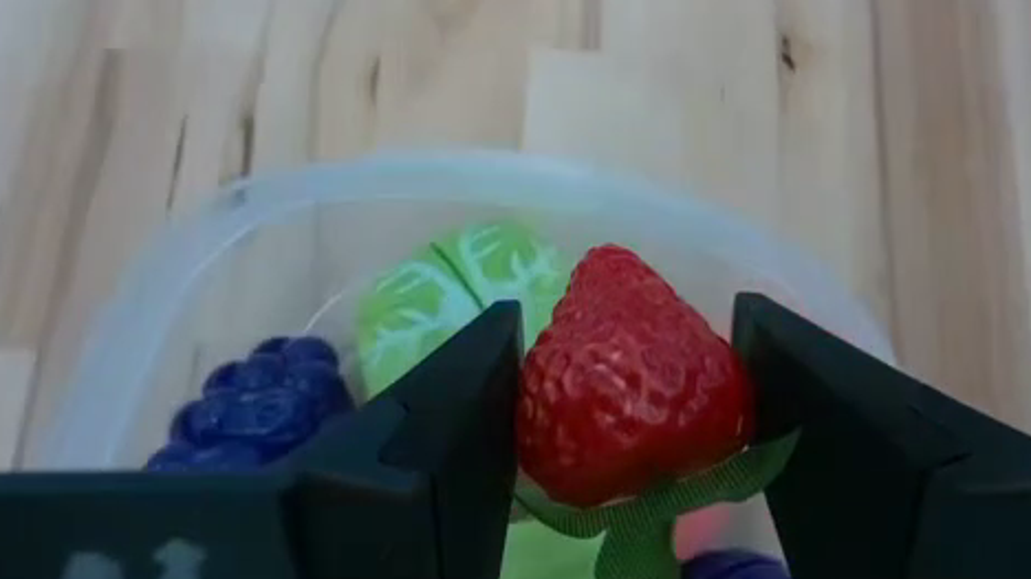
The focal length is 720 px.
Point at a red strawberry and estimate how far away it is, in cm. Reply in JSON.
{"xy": [633, 386], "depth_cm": 8.3}
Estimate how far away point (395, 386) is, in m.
0.076
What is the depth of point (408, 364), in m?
0.138
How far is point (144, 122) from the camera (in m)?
0.211
